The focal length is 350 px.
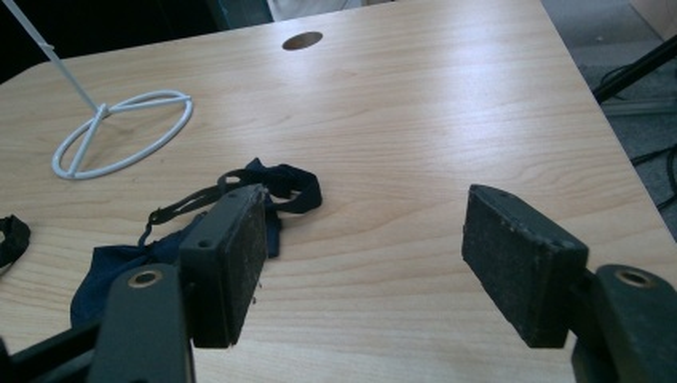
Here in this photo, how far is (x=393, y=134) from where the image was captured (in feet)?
0.79

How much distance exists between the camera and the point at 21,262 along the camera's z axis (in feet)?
0.76

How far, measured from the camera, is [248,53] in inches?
16.13

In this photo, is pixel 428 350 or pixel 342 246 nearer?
pixel 428 350

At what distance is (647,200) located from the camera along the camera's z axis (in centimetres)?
16.2

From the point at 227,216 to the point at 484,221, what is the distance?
65mm

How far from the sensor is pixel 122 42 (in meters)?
1.38

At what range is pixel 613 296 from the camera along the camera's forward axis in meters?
0.06

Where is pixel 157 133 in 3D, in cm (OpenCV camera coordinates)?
(-16.6, -5.3, 31.9)

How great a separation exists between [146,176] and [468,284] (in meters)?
0.25

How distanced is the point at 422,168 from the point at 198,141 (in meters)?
0.19

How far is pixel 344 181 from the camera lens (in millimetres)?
218

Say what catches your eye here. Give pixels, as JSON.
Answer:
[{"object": "dark fabric bow tie", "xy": [162, 244]}]

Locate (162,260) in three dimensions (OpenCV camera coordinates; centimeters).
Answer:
(-9.5, 3.8, 18.7)

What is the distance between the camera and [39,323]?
0.19m

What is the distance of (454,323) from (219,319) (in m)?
0.10

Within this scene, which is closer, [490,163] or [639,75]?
[490,163]

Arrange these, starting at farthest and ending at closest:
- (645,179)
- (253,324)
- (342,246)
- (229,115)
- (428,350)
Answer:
(645,179) → (229,115) → (342,246) → (253,324) → (428,350)
